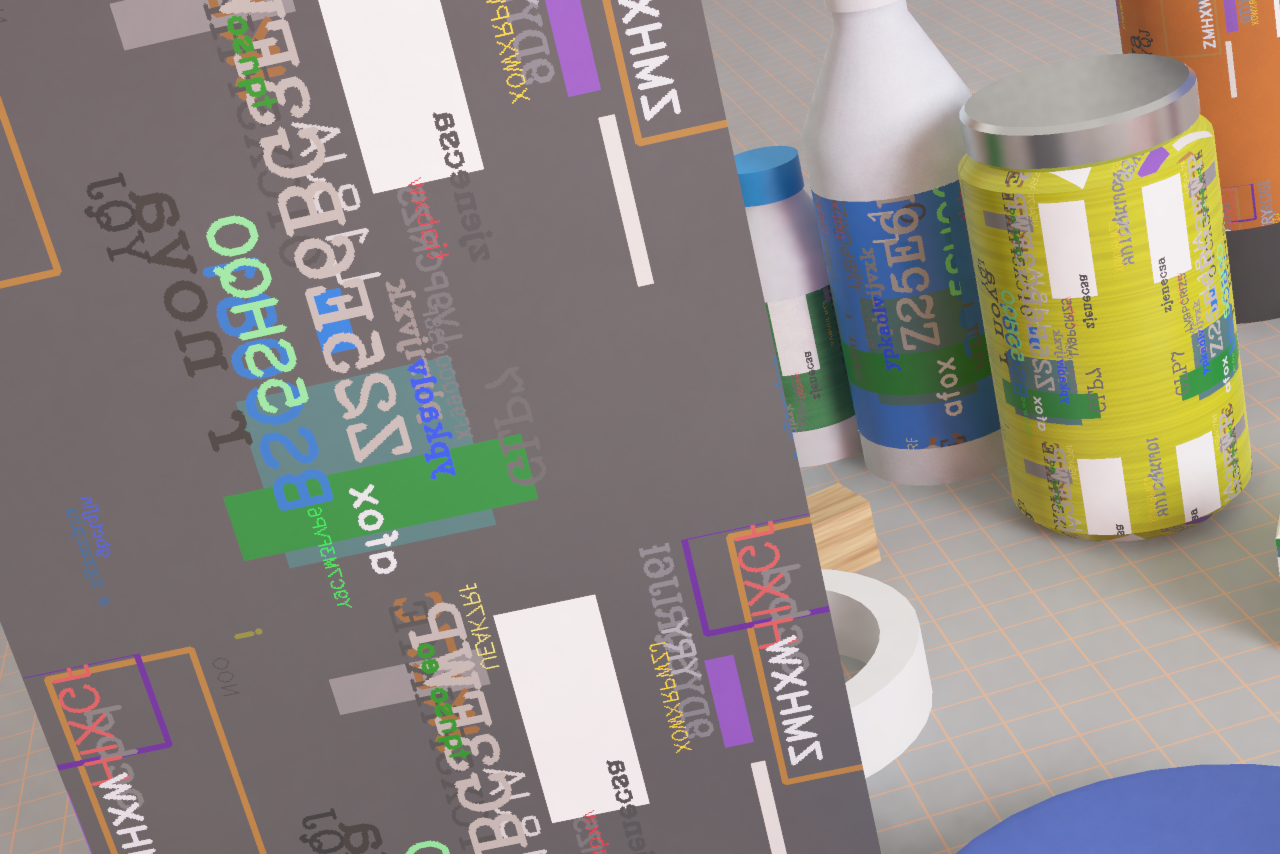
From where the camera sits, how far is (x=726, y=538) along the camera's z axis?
48.9cm

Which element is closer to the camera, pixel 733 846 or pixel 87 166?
pixel 87 166

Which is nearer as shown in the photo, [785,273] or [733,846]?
[733,846]

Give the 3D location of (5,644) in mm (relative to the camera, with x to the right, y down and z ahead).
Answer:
(-249, 85, 824)

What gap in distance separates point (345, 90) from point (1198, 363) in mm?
338

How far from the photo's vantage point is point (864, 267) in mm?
743

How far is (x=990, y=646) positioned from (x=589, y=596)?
0.21 m

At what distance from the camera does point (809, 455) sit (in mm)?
807

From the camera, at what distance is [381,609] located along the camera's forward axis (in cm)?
49.4

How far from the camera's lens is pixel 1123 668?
2.078 ft

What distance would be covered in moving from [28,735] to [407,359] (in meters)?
0.35

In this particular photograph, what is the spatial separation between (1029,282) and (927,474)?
12.1 cm

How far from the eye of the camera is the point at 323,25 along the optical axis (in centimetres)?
44.0

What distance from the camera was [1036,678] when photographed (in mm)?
639

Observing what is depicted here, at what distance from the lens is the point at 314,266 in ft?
1.51

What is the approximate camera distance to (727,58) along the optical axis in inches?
55.71

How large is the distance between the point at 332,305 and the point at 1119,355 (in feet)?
0.99

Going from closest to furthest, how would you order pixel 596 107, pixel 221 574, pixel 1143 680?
1. pixel 596 107
2. pixel 221 574
3. pixel 1143 680

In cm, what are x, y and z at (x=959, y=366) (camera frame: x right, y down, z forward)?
(11.4, -2.2, 75.2)

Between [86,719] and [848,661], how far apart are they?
261 mm

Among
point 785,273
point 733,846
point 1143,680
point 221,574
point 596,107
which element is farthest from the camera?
point 785,273

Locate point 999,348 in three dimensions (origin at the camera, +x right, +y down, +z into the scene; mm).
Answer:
(119, -26, 696)
